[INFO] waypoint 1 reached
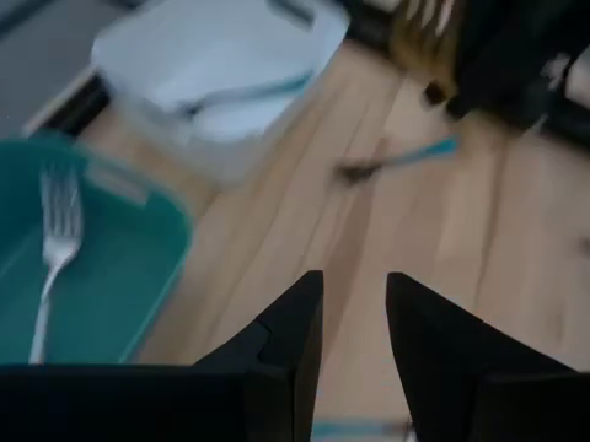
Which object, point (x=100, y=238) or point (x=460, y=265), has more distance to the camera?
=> Between point (x=100, y=238) and point (x=460, y=265), the more distant from the lens is point (x=460, y=265).
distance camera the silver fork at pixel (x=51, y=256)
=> Looking through the camera, the silver fork at pixel (x=51, y=256) is about 29.5 centimetres away.
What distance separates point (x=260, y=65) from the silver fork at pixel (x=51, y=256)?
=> The 3D distance between point (x=260, y=65) and the silver fork at pixel (x=51, y=256) comes to 27.7 centimetres.
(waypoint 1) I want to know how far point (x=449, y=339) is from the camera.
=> Relative to the camera, point (x=449, y=339) sits at a depth of 6.6 centimetres.
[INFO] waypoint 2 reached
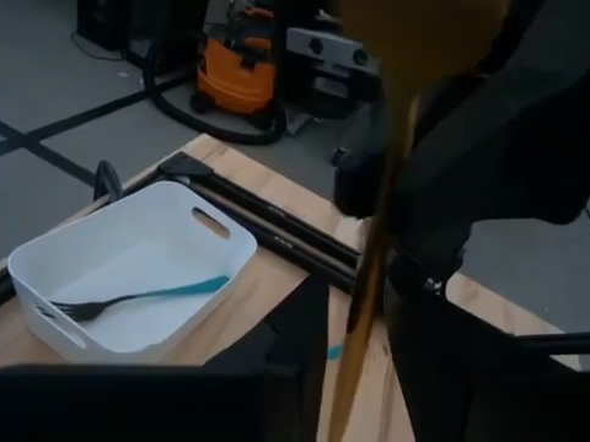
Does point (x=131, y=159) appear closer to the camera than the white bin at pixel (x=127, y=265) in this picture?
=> Nope
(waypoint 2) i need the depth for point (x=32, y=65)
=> Relative to the camera, point (x=32, y=65) sits at a depth of 226.9 centimetres.
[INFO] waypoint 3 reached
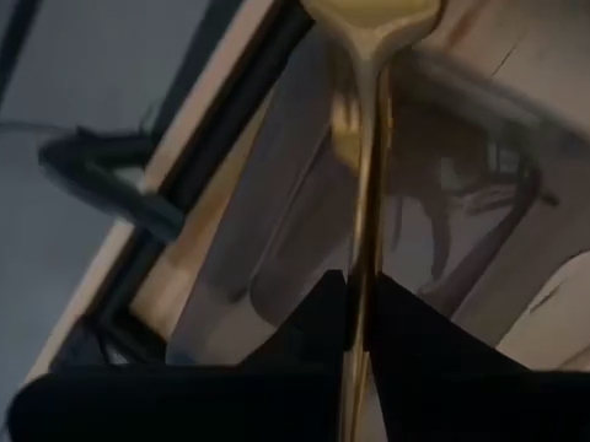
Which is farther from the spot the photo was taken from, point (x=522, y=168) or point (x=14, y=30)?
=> Of point (x=522, y=168) and point (x=14, y=30), the more remote from the camera is point (x=14, y=30).
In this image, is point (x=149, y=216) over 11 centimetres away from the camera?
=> Yep
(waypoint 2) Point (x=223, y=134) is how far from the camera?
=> Along the camera's viewing axis, point (x=223, y=134) is 236.2 centimetres out.
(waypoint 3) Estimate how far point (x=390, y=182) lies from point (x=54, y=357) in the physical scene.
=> A straight line from point (x=54, y=357) to point (x=390, y=182) would be 28.5 centimetres long.
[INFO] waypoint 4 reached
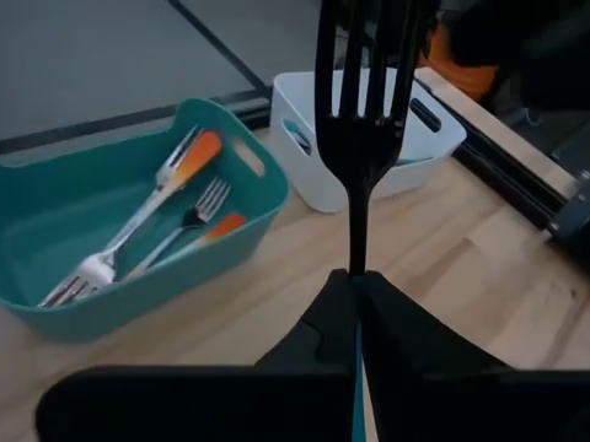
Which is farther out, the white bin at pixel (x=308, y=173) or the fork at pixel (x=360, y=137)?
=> As for the white bin at pixel (x=308, y=173) and the fork at pixel (x=360, y=137), the farther away is the white bin.
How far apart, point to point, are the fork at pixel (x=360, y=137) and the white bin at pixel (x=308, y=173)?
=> The vector from the fork at pixel (x=360, y=137) to the white bin at pixel (x=308, y=173) has a length of 29.3 centimetres.
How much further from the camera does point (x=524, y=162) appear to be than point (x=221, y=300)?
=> Point (x=524, y=162) is more remote from the camera than point (x=221, y=300) by 25.0 centimetres.
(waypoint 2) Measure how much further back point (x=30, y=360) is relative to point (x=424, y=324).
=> Along the optical axis, point (x=30, y=360) lies beyond point (x=424, y=324) by 28.3 centimetres.
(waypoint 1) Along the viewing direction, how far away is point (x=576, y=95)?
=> The camera is separated from point (x=576, y=95) by 50.0 centimetres.
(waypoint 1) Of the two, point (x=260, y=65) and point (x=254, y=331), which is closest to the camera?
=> Between point (x=260, y=65) and point (x=254, y=331), the one more in the foreground is point (x=254, y=331).
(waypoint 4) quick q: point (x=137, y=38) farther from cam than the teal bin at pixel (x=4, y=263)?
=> Yep
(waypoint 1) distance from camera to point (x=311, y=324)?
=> Seen from the camera, point (x=311, y=324) lies at a depth of 7.4 centimetres.
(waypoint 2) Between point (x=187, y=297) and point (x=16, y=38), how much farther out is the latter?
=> The distance from the camera to point (x=16, y=38) exceeds that to point (x=187, y=297) by 195.2 centimetres.
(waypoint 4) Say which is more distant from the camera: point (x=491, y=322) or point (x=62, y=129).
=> From the camera's viewpoint, the farther of point (x=491, y=322) and point (x=62, y=129) is point (x=62, y=129).
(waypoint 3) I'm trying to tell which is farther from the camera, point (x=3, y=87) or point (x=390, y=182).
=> Of point (x=3, y=87) and point (x=390, y=182), the one sitting further away is point (x=3, y=87).
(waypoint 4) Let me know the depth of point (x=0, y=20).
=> The camera is separated from point (x=0, y=20) by 191.2 centimetres.
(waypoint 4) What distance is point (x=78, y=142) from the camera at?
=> Point (x=78, y=142) sits 154.7 centimetres from the camera.
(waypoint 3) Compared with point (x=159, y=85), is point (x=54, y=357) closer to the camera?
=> Yep
